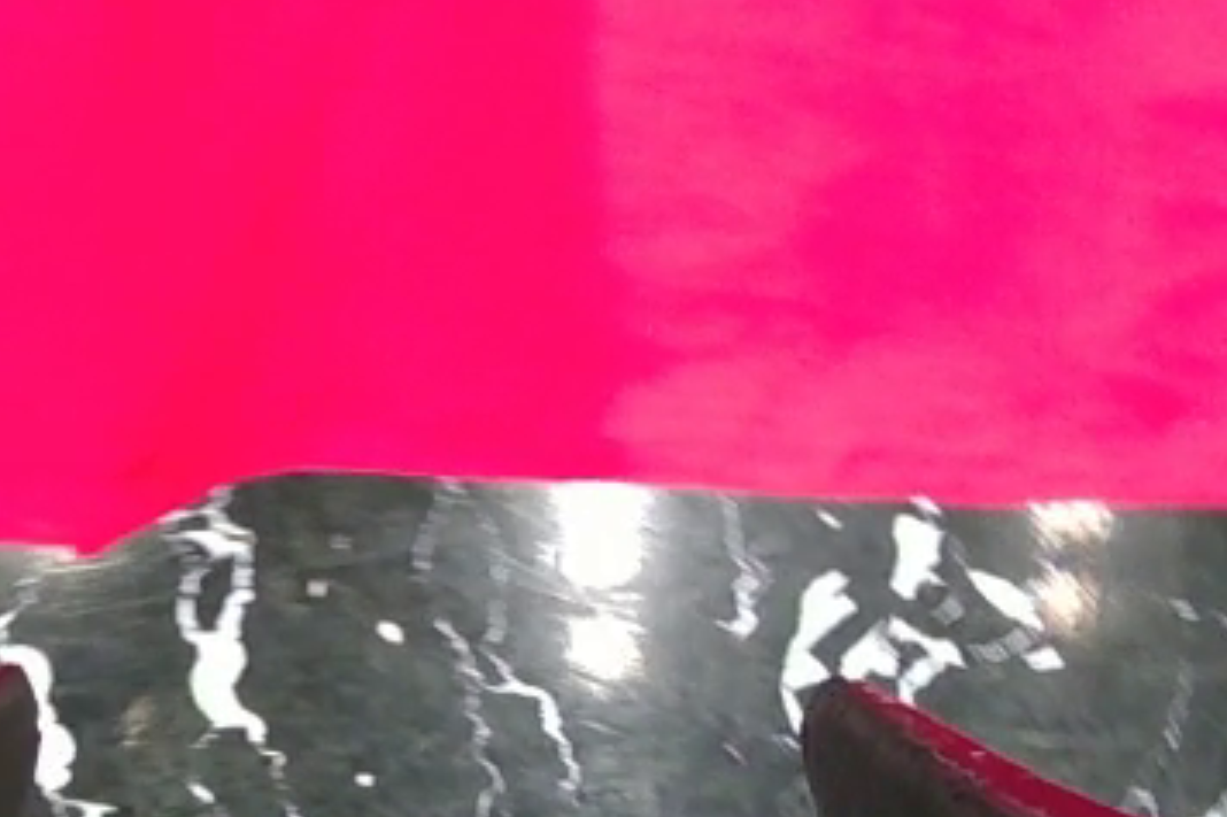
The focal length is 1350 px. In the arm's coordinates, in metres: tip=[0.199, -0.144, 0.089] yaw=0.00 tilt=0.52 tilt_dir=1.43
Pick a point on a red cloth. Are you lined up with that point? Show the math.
Red cloth: pixel (952, 101)
Where the gripper would land: (390, 490)
Gap right in the image ≈ 0.087 m
Gap up in the image ≈ 0.064 m
Image right, in the arm's axes = (cos(yaw), sin(yaw)) = (cos(0.00), sin(0.00)) = (1.000, 0.000)
Image up, in the arm's axes = (-sin(yaw), cos(yaw)) = (0.000, 1.000)
Move = gap right × image right + gap up × image up = 0.087 × (1.000, 0.000) + 0.064 × (0.000, 1.000) = (0.087, 0.064) m
Goal = tip + move = (0.199, -0.144) + (0.087, 0.064) = (0.286, -0.080) m
Length of the move = √(0.087² + 0.064²) = 0.108 m
Lined up (within 0.02 m)? 0.108 ≥ 0.02, so no
